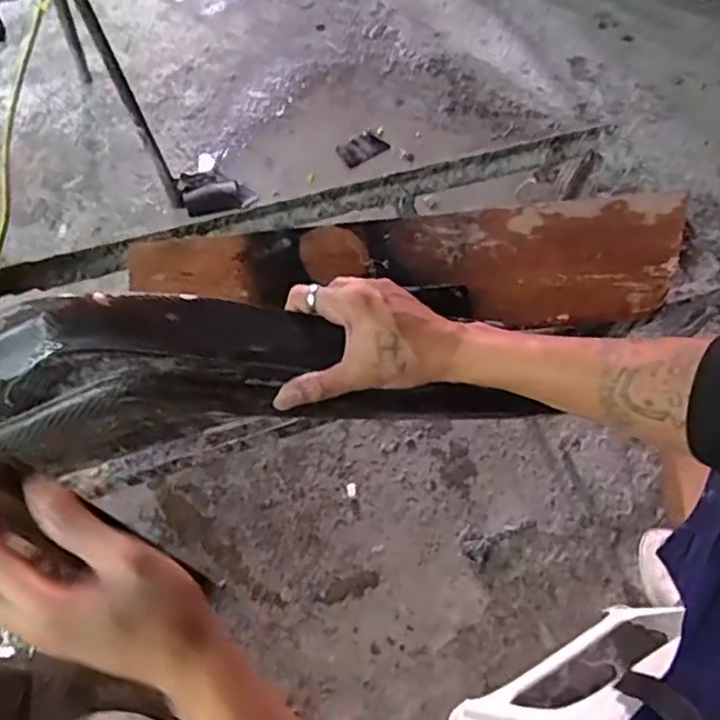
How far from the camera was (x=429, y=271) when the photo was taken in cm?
64.0

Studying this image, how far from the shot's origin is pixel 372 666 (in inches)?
39.70

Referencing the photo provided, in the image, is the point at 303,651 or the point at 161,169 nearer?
the point at 303,651

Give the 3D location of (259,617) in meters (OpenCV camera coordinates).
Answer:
(-0.158, 0.405, 1.032)

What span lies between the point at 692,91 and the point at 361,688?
4.867ft

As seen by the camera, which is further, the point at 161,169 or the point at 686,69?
the point at 686,69

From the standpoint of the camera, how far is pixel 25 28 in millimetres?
1657

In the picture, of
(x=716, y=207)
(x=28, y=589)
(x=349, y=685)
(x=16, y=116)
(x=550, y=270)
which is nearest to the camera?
(x=28, y=589)

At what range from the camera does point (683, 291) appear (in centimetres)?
65.3

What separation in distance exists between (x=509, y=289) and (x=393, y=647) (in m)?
0.66

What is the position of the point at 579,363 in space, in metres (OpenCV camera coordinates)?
(0.147, 0.003, 0.440)

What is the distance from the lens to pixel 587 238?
2.117ft

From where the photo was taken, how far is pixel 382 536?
1094mm

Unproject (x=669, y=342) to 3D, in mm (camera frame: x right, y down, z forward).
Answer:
(201, -11, 426)

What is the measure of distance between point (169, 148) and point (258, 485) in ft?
2.65

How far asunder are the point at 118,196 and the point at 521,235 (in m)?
1.06

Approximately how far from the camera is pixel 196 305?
17.86 inches

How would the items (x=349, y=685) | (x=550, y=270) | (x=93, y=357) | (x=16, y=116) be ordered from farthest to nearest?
(x=16, y=116) → (x=349, y=685) → (x=550, y=270) → (x=93, y=357)

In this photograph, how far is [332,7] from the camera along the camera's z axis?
167.6 cm

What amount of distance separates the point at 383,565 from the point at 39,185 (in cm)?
110.0

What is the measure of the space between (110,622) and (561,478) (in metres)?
0.95

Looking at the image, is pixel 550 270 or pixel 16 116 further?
pixel 16 116

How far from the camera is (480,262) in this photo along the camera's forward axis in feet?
2.09
